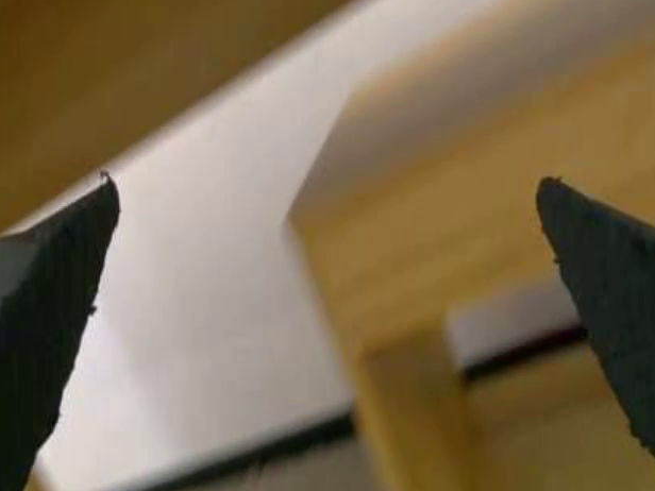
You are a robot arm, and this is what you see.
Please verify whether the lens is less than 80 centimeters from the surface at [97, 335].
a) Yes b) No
b)
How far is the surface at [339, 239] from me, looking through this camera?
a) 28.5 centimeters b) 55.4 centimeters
a)
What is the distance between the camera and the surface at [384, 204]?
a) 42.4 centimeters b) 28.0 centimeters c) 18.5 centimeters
b)
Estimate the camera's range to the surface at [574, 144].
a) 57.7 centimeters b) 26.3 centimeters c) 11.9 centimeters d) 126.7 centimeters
b)
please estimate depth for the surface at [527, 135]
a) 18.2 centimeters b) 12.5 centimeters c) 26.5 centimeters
c)
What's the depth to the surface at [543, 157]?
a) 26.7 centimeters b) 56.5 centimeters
a)
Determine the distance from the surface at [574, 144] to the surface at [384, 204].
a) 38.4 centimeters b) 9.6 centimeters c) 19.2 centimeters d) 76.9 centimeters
b)
